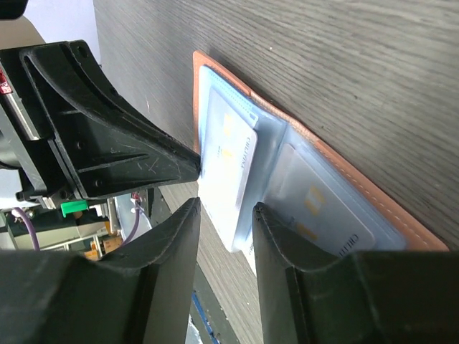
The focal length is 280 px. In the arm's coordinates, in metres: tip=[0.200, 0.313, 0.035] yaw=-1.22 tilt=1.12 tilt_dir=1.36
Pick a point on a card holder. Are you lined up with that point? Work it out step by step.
Card holder: at (374, 211)
Where the gripper would land if lowered straight down: (237, 202)
Gap right in the image: about 0.069 m
Gap up in the image: about 0.025 m, ignoring height (the point only appears below the landing spot because of the viewpoint)
Image right, in the arm's axes = (cos(yaw), sin(yaw)) = (cos(-1.22), sin(-1.22)) = (0.344, -0.939)
Image up, in the arm's axes = (-sin(yaw), cos(yaw)) = (0.939, 0.344)
Move = gap right * image right + gap up * image up = 0.069 * (0.344, -0.939) + 0.025 * (0.939, 0.344) = (0.047, -0.056) m
Goal = tip + move = (0.200, 0.313) + (0.047, -0.056) = (0.247, 0.257) m
Length of the move = sqrt(0.047^2 + (-0.056)^2) = 0.073 m
Lined up (within 0.02 m)? 0.073 >= 0.02, so no
